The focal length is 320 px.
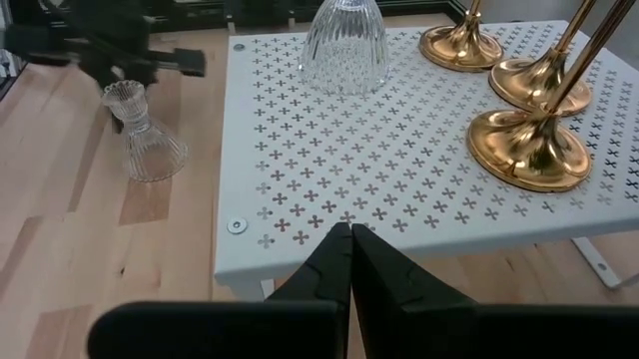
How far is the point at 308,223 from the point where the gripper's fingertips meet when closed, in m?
0.050

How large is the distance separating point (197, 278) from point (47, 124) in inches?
11.92

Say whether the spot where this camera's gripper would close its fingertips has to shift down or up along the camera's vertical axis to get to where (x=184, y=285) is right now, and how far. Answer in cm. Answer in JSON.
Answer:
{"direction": "down", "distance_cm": 6.9}

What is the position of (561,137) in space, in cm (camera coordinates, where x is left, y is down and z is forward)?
(-13.5, -2.5, 18.1)

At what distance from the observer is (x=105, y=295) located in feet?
0.876

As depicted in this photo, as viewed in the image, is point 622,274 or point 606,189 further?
point 622,274

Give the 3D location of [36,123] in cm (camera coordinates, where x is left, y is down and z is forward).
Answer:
(35.0, -7.4, 39.9)

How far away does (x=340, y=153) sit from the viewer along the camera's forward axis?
0.617 feet

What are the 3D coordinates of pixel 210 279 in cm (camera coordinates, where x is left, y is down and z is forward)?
(9.4, 8.3, 27.9)

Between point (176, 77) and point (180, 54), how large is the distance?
128 mm

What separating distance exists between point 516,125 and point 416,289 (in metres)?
0.161

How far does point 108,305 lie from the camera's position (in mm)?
262

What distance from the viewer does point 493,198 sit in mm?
168

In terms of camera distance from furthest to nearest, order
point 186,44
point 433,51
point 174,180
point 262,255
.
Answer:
point 186,44
point 174,180
point 433,51
point 262,255

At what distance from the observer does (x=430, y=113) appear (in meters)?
0.214

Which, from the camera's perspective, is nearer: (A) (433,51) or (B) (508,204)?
(B) (508,204)

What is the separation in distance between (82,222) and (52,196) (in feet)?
0.177

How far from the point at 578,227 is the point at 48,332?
0.359 metres

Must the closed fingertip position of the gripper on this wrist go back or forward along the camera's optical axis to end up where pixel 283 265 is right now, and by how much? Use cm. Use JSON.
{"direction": "forward", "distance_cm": 3.4}

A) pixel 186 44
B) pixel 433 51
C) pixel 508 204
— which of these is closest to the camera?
pixel 508 204

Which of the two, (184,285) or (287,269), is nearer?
(287,269)

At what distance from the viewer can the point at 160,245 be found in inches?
11.72

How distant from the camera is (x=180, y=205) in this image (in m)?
0.326

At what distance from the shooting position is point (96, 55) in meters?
0.328

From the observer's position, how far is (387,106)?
8.59 inches

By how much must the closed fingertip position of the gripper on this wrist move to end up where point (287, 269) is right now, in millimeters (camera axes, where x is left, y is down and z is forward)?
(25, 20, 36)

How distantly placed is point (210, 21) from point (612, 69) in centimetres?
55.4
